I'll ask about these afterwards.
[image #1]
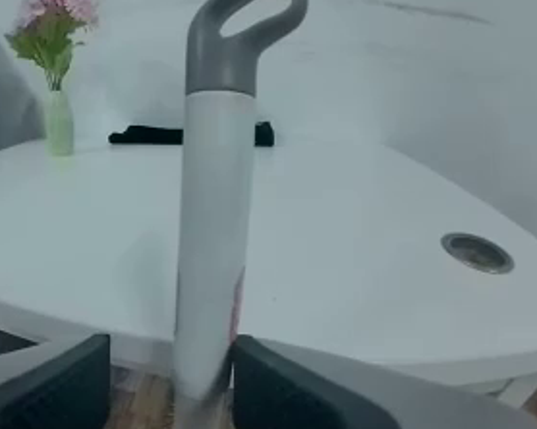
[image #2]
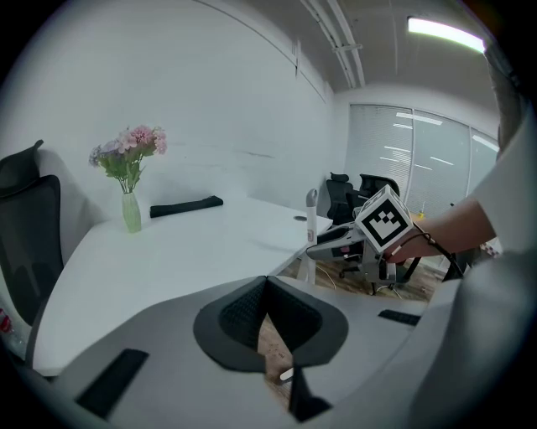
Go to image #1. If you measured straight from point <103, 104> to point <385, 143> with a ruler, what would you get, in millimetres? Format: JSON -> {"estimate_mm": 690}
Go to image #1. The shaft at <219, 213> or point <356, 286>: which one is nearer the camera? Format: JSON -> {"estimate": "shaft at <219, 213>"}
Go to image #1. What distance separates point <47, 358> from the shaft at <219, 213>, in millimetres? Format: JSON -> {"estimate_mm": 65}
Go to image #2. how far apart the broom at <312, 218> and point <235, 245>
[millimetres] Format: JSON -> {"estimate_mm": 200}
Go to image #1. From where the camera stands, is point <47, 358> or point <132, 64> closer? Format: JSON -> {"estimate": "point <47, 358>"}
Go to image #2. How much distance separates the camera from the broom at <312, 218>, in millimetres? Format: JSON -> {"estimate_mm": 252}
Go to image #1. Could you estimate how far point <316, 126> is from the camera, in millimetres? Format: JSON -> {"estimate_mm": 672}
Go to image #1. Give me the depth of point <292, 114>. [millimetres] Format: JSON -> {"estimate_mm": 659}
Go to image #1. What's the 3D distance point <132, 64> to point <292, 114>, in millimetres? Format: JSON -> {"estimate_mm": 394}
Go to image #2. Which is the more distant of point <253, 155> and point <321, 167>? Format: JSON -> {"estimate": "point <321, 167>"}
